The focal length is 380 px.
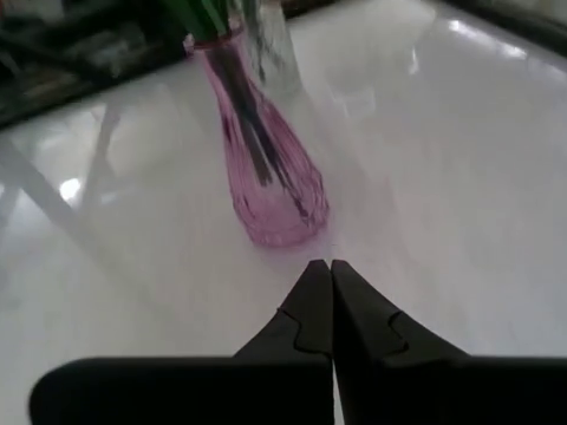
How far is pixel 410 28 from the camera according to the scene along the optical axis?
0.468m

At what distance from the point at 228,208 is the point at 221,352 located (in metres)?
0.128

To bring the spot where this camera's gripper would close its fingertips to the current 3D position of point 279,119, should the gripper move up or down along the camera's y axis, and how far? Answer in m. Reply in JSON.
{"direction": "up", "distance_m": 0.078}

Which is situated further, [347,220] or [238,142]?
[347,220]

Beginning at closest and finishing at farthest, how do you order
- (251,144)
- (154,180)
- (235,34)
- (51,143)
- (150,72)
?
1. (235,34)
2. (251,144)
3. (154,180)
4. (51,143)
5. (150,72)

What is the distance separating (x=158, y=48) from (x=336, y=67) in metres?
0.331

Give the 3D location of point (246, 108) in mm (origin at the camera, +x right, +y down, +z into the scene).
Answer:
(-21, -61, 224)

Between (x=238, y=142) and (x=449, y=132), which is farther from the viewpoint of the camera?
(x=449, y=132)

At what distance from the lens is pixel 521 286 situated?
8.10 inches

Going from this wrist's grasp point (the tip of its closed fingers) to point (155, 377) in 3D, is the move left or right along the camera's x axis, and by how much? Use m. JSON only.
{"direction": "left", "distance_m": 0.025}

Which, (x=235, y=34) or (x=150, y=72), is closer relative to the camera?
(x=235, y=34)

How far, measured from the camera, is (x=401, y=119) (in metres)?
0.343

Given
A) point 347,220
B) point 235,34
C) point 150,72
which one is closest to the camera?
point 235,34

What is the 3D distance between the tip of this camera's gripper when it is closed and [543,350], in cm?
14.3

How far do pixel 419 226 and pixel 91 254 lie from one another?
0.271m

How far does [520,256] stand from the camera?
218 mm

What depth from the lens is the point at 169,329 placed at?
254mm

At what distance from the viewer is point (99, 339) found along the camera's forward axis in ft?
0.869

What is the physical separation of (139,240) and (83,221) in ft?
0.275

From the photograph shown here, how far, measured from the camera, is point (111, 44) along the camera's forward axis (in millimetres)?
616

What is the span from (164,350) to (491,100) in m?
0.327

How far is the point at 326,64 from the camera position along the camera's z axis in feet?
1.514

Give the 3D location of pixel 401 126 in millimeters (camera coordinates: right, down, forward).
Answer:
(104, -76, 336)

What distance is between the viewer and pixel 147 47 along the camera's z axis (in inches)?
24.53

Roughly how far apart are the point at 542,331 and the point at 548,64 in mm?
271

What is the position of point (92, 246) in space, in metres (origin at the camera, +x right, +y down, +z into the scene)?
(-0.168, 0.030, 0.341)

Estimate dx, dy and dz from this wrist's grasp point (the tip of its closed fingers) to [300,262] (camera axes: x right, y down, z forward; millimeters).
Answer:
(-2, 15, 153)
